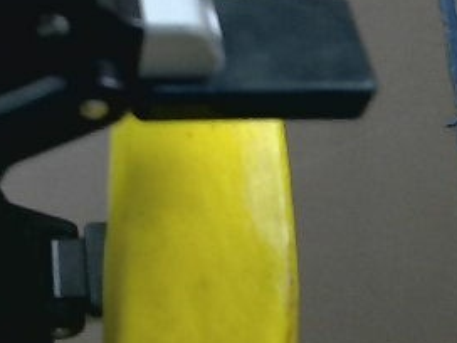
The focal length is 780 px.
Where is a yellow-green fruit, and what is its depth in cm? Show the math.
Pixel: (202, 237)
Edges: (105, 295), (296, 295)
Apparent size = 296 - 105 = 191 px
Actual size: about 3.1 cm
Distance from the camera = focal length * actual size / apparent size = 780 * 3.1 / 191 = 12.7 cm
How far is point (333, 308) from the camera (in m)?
0.34
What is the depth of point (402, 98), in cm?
35.0
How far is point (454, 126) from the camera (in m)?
0.33
